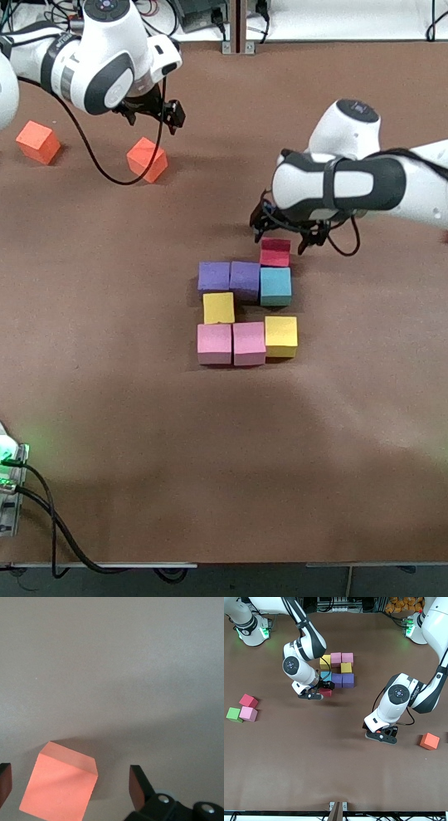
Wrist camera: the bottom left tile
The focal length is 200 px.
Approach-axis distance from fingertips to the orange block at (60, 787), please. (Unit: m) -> 0.029
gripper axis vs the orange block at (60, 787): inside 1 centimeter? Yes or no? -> no
